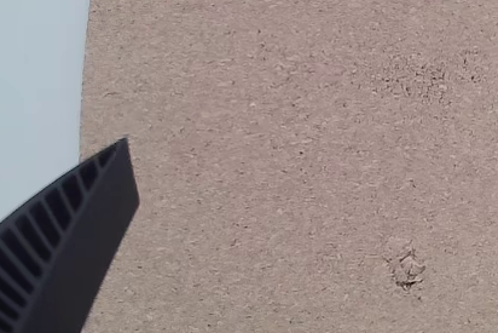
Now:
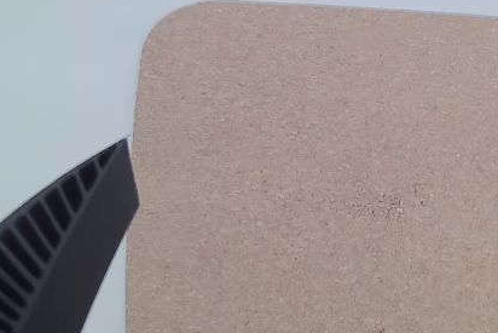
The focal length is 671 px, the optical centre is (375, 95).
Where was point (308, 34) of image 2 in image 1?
out of view
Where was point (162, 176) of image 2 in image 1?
[128, 41]
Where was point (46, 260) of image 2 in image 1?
on the gripper
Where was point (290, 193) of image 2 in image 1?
[297, 61]
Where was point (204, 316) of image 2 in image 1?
[179, 234]
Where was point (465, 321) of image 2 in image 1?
out of view
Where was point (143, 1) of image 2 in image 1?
out of view
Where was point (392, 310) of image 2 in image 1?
[426, 226]
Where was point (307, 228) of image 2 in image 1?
[318, 110]
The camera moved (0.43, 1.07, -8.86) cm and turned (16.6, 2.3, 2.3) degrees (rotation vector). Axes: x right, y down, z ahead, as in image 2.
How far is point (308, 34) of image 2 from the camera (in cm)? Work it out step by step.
Same point in image 1: out of view, so can't triangulate
Depth by eye: about 36.9 cm
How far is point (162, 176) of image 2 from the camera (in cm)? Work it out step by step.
Same point in image 1: (128, 41)
Lens distortion: too large to triangulate
Depth by eye: about 31.2 cm
